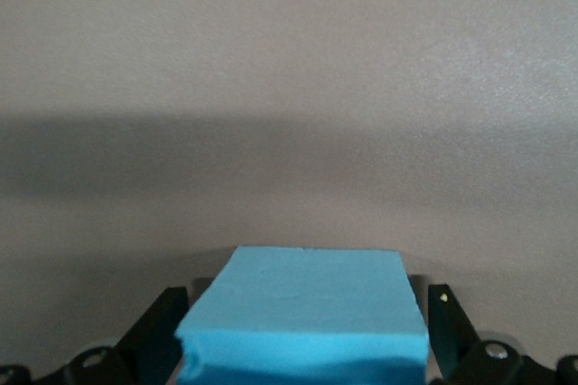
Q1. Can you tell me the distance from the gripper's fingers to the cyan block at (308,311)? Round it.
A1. Something like 6 cm.

